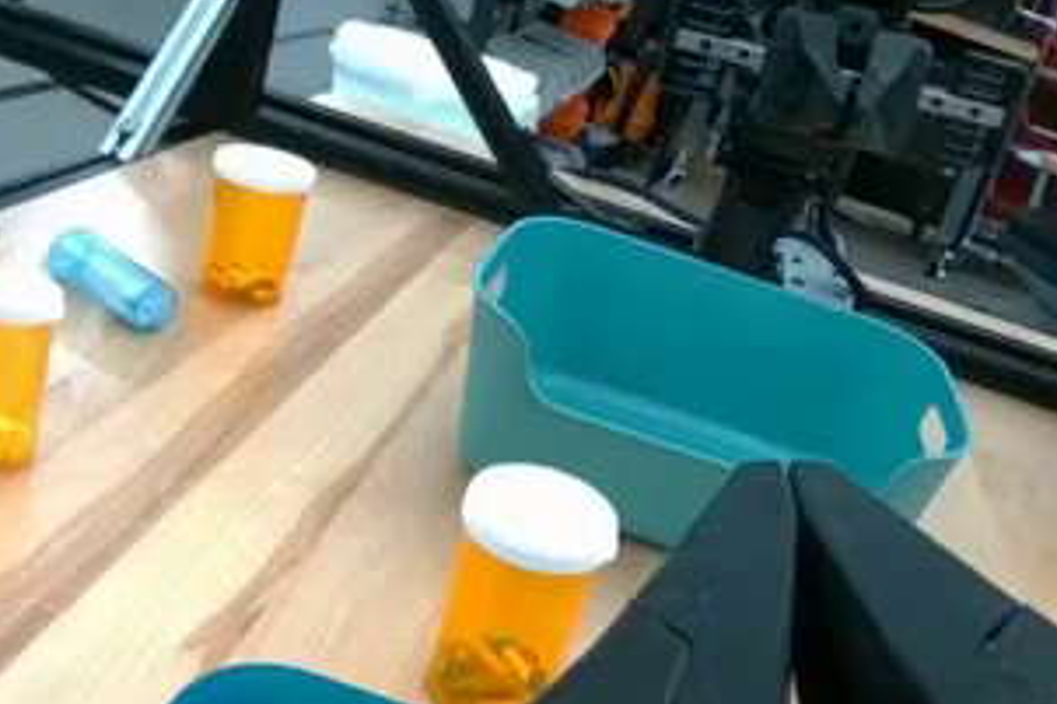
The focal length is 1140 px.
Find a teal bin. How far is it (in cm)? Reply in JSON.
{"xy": [659, 373], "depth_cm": 54.9}
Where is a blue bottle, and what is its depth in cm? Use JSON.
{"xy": [92, 267], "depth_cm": 47.9}
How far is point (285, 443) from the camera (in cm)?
43.3
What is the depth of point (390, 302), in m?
0.583
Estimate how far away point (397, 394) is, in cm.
49.9
